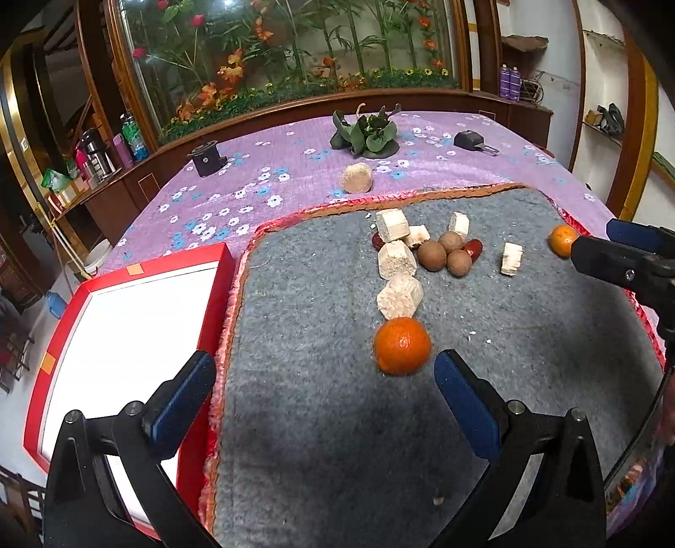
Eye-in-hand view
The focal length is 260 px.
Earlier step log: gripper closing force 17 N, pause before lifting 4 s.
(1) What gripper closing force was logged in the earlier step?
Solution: The logged gripper closing force was 17 N.
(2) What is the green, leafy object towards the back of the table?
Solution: It is a small plant with broad green leaves.
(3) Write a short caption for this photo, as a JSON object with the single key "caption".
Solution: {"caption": "A gripper reaches over a table set with fruit, nuts and pale chunks"}
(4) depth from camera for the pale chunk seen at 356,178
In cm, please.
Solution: About 29.6 centimetres.
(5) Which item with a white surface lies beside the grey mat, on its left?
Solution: A red-framed white board lies to the left of the grey mat.
